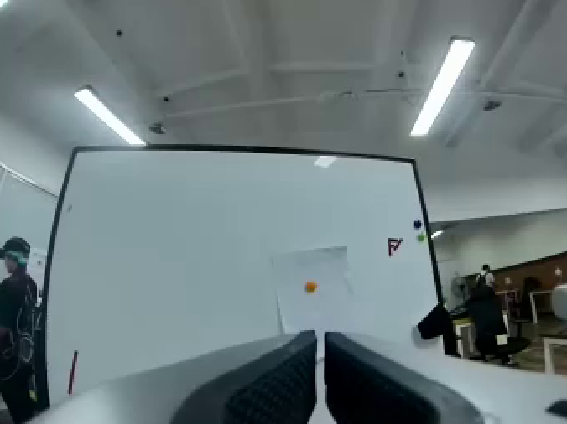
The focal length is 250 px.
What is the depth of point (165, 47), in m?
2.345
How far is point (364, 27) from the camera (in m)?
2.381
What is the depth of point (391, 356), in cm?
8.1
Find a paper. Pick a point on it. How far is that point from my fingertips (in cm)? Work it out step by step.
Where the fingertips would meet: pixel (337, 323), depth ≈ 11.0 cm
Paper: pixel (314, 292), depth ≈ 69.2 cm
Ahead = object depth - fingertip depth = 69.2 - 11.0 = 58.2 cm
Right of the fingertips ≈ -2.3 cm
Down from the fingertips ≈ 18.8 cm
Total distance = √(ahead² + right² + down²) = √(58.2² + (-2.3)² + 18.8²) = 61.2 cm
